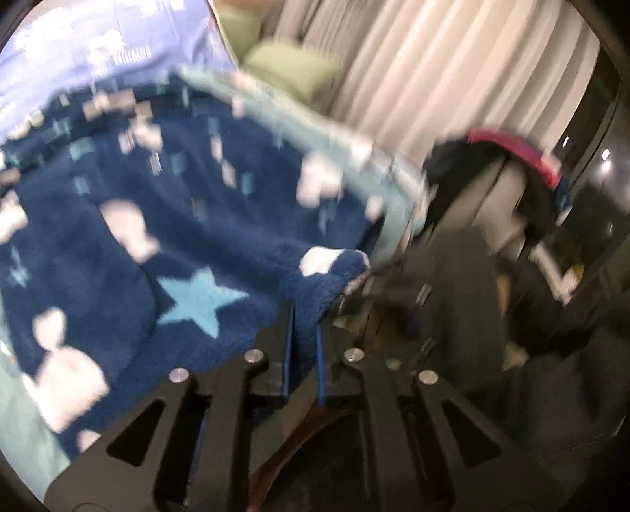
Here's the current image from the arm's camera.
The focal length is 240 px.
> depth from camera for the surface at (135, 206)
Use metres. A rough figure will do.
0.17 m.
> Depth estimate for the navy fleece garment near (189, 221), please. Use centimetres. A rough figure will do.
18 cm.
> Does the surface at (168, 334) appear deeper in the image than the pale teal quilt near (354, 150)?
Nope.
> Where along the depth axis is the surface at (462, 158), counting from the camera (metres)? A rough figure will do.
0.61 m.
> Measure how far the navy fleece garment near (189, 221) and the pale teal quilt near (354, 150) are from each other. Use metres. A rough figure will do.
0.35 m.
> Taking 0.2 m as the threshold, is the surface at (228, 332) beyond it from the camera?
Nope.
